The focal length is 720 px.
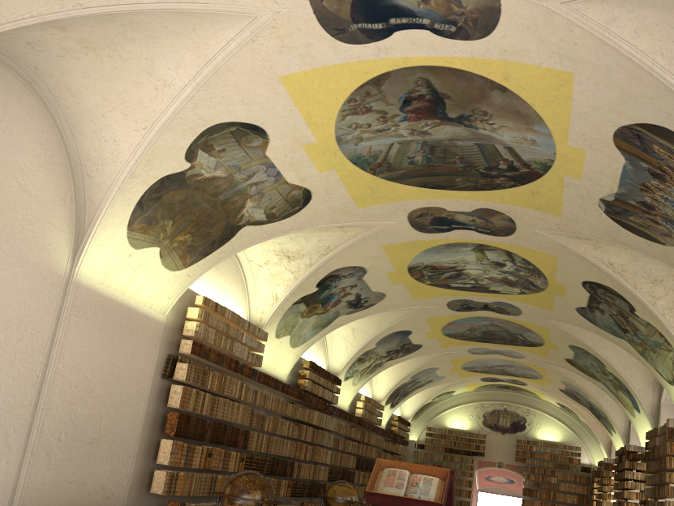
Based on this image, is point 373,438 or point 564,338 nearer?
point 564,338

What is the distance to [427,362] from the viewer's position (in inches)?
1261

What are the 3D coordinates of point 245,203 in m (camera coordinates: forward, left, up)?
(14.10, 1.80, 0.98)

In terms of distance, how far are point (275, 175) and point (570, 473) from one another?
3222 centimetres

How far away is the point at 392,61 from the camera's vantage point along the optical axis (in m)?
10.6

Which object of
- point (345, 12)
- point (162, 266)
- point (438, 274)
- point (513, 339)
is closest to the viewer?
point (345, 12)

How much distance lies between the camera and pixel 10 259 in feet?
34.6

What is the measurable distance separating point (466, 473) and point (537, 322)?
62.2ft

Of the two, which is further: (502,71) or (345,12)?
(502,71)

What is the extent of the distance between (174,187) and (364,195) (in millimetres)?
4289

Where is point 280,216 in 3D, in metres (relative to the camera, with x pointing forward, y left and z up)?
(15.12, 1.19, 0.77)

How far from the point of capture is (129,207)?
1217cm

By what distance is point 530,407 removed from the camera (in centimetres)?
4089

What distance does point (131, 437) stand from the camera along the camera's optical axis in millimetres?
13776

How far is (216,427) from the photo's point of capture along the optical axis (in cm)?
1612

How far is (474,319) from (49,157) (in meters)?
17.5

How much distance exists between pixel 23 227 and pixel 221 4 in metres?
4.53

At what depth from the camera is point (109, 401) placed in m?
13.0

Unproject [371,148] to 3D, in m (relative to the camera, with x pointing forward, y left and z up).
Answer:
(13.23, -0.62, 1.91)

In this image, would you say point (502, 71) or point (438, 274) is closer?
point (502, 71)

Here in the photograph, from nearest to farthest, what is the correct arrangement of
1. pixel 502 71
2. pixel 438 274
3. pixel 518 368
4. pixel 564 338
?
pixel 502 71 < pixel 438 274 < pixel 564 338 < pixel 518 368

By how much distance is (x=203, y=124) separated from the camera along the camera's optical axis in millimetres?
11511

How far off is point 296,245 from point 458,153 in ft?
19.0
